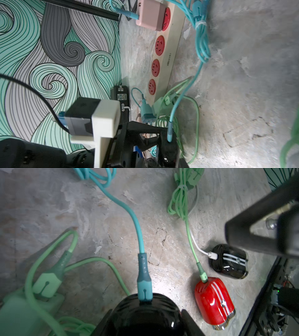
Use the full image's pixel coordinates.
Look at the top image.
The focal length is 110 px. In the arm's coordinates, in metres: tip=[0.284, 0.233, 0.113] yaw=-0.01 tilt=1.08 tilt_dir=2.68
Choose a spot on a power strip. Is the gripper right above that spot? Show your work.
Power strip: pixel (163, 57)
Spot straight below the gripper: (232, 137)
Error right in the picture ≈ -0.124 m
Error up in the picture ≈ 0.123 m
Picture right, in the arm's axes = (cos(yaw), sin(yaw)) = (cos(-0.01), sin(-0.01)) = (1.000, -0.010)
Picture up, in the arm's axes = (-sin(yaw), cos(yaw)) = (0.010, 1.000)
Move = error right · picture right + error up · picture up = -0.124 · (1.000, -0.010) + 0.123 · (0.010, 1.000) = (-0.123, 0.124) m
Goal = tip + move = (0.284, 0.233) + (-0.123, 0.124) = (0.161, 0.357) m
Distance to move = √((-0.123)² + 0.124²) = 0.175 m
Lined up (within 0.02 m)? 0.175 ≥ 0.02, so no
